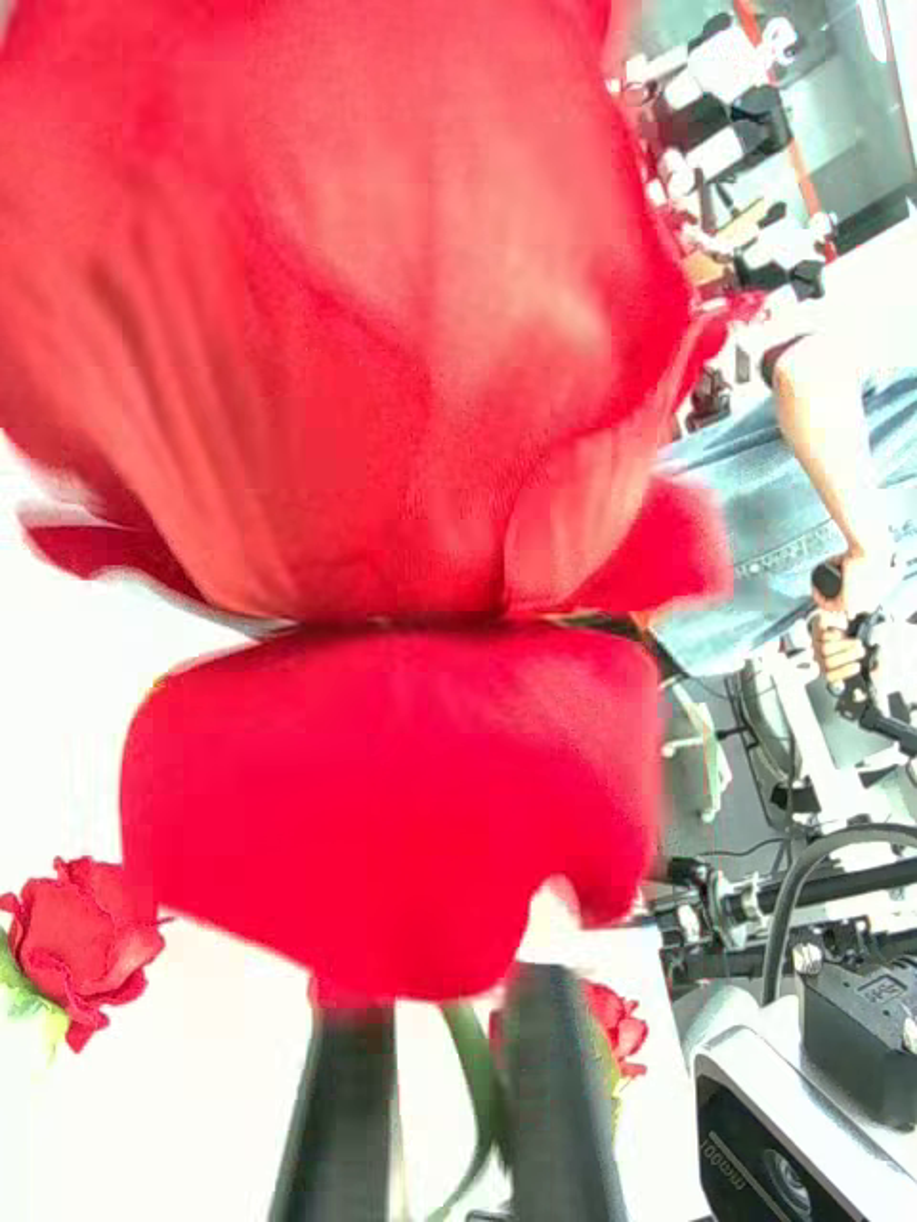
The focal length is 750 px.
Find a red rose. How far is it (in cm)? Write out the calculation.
Position in the image: (85, 940)
Edge pixels: (48, 878), (128, 1000)
Size in pixels = √((128 - 48)² + (1000 - 878)²) = 146 px
Physical size ≈ 7.2 cm
Depth = focal length · physical size / size in pixels = 750 · 7.2 / 146 = 37.0 cm
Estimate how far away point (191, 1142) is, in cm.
40.9
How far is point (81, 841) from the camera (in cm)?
42.7
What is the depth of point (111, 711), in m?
0.475
